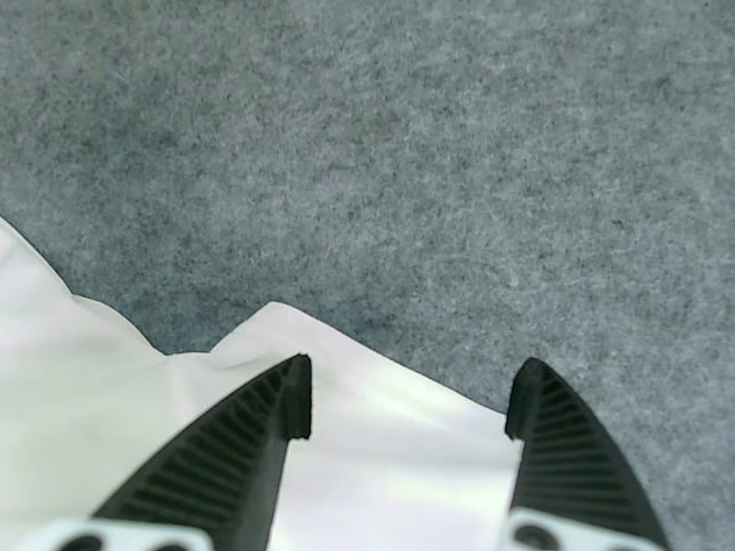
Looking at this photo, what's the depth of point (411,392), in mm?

Roughly 184 millimeters from the viewpoint.

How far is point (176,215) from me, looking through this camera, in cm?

I'd say 21.8 centimeters.

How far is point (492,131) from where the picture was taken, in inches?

8.1 inches.

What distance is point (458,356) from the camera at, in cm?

Close to 19.0 centimeters.

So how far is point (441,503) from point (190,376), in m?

About 0.098 meters apart.

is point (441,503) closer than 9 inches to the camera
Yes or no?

yes

